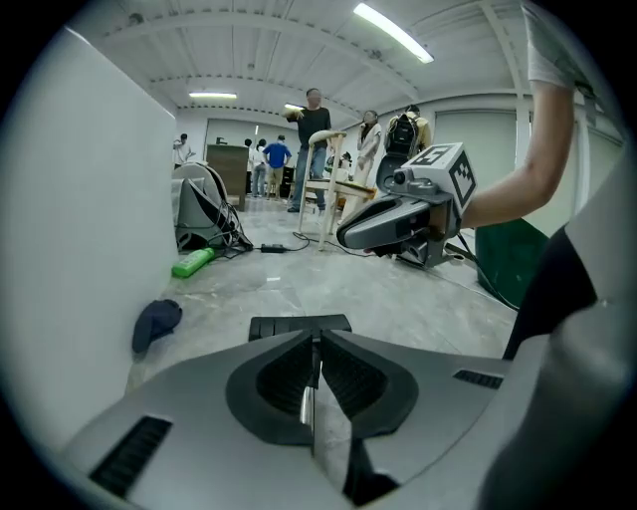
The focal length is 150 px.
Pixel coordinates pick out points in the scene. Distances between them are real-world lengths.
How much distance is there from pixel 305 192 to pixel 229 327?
979 millimetres

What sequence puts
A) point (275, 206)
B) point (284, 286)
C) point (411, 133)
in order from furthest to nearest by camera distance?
point (275, 206), point (411, 133), point (284, 286)

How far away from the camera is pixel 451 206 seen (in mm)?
122

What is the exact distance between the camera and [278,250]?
789 millimetres

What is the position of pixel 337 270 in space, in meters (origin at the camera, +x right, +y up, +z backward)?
(0.100, -0.071, -0.715)

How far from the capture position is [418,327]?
422 mm

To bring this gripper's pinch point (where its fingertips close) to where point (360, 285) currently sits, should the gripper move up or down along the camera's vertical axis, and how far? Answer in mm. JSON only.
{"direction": "down", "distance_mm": 74}

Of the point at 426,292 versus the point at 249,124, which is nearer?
the point at 426,292

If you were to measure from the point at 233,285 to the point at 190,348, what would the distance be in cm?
25.8

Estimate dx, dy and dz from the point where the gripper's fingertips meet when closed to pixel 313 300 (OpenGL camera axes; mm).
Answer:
(-21, -96, -381)

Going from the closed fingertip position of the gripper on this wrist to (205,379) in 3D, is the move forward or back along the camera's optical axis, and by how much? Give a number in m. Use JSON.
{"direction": "back", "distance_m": 0.069}

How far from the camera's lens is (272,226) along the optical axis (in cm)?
126.0

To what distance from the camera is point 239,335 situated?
0.32m

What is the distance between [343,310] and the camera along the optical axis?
46.6 cm

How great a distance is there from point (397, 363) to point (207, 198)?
778 mm

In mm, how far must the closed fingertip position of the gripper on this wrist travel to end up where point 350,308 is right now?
403

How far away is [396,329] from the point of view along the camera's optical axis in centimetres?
41.2

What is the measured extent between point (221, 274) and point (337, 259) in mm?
583

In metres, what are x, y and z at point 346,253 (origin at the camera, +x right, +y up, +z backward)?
(0.191, 0.014, -0.949)

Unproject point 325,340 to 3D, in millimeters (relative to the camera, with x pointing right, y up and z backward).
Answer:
(6, -59, -97)

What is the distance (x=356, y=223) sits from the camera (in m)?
0.16

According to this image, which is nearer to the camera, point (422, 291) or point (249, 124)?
point (422, 291)

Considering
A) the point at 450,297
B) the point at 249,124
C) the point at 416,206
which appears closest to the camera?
the point at 416,206

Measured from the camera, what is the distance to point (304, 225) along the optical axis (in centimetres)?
144.6

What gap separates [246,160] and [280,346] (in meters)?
1.94

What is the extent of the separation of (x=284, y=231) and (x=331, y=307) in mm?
843
